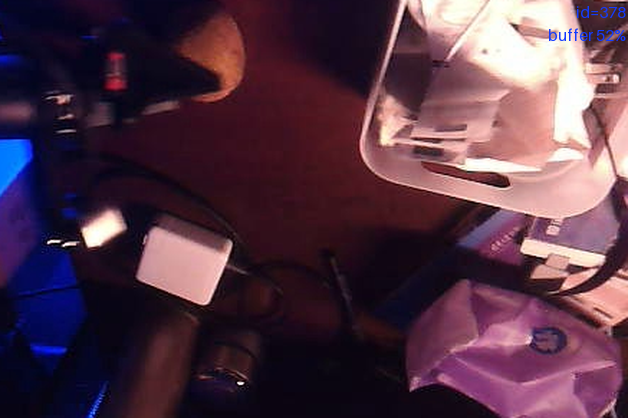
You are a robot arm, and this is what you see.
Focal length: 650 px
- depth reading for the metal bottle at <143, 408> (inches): 23.4
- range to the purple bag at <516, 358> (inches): 20.0
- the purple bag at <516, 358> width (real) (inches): 3.7
